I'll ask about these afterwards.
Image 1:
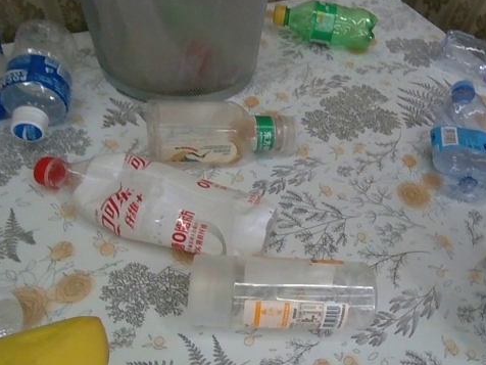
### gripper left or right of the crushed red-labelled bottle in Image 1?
right

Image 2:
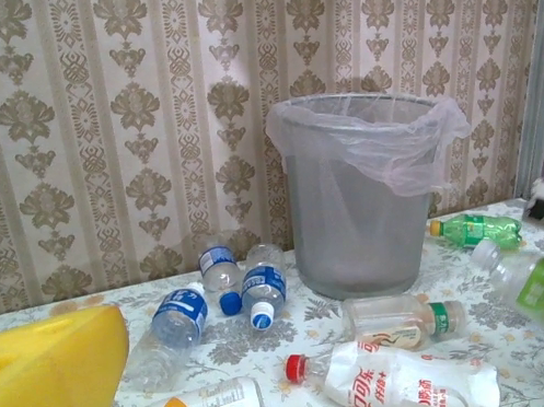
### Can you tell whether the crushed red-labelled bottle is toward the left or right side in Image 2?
right

